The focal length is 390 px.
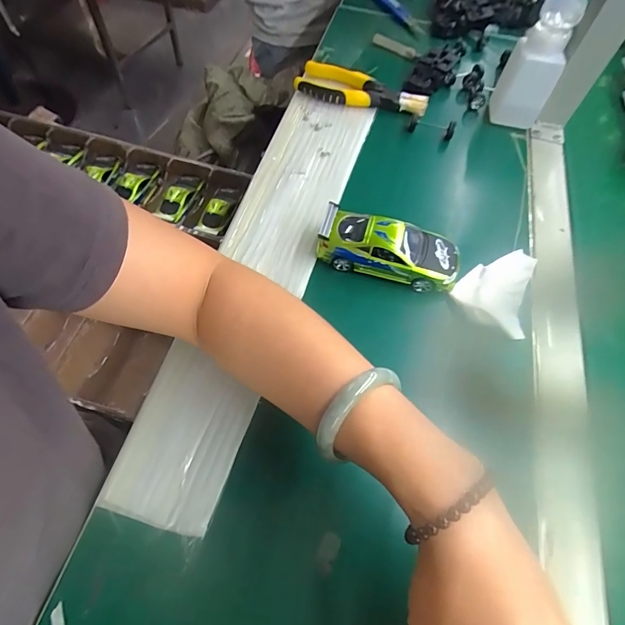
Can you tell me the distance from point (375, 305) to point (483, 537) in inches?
9.48

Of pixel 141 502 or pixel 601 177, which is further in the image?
pixel 601 177

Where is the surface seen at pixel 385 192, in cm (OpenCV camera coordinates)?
(10.8, -17.7, 58.1)

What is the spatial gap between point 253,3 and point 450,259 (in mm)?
879

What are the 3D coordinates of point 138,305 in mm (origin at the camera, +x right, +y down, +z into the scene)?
(-110, -4, 251)

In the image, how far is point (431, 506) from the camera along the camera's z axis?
7.10 inches

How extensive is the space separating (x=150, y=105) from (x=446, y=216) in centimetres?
145.3

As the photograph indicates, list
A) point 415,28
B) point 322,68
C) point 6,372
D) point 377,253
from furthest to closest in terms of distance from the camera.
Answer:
point 415,28 → point 322,68 → point 377,253 → point 6,372

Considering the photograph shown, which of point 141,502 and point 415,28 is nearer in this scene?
point 141,502

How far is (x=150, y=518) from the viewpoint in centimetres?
26.6

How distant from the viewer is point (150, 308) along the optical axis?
0.254 metres

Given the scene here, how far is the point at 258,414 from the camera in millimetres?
291

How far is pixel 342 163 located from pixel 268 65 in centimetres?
67.4

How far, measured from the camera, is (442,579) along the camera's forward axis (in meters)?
0.175

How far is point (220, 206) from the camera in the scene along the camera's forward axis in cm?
67.1

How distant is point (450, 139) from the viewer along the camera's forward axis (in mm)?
483

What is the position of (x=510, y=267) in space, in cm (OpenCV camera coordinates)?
(18.9, -4.3, 37.7)

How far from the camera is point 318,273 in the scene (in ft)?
1.256

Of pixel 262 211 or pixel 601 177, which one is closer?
pixel 262 211

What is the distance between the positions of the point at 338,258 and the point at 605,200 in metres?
0.418

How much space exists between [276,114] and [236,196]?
0.760 feet

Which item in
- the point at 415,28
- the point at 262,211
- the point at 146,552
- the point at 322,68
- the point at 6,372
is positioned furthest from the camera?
the point at 415,28

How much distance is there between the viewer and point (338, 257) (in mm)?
363
